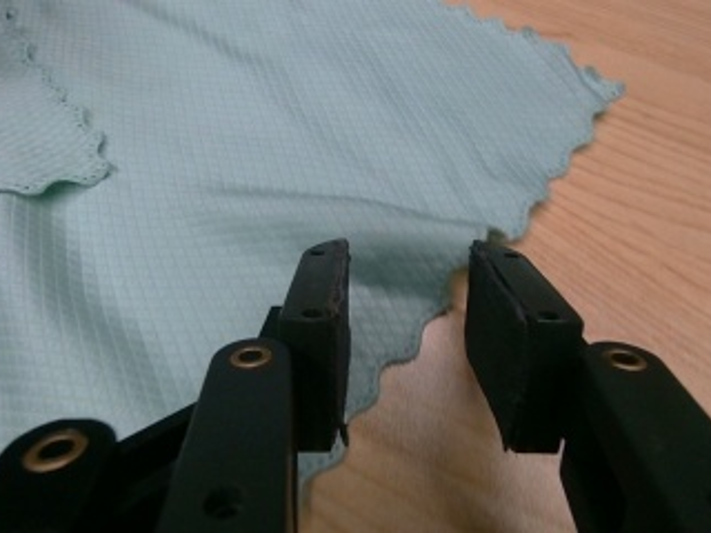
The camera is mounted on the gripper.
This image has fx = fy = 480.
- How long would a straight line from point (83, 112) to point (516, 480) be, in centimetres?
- approximately 15.9 cm
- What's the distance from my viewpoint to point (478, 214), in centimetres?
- approximately 12.5 cm
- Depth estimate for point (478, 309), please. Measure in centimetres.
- approximately 8.8 cm
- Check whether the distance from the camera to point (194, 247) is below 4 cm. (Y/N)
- N
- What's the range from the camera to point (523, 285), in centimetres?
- approximately 7.9 cm
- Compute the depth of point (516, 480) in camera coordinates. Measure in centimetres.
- approximately 9.3 cm
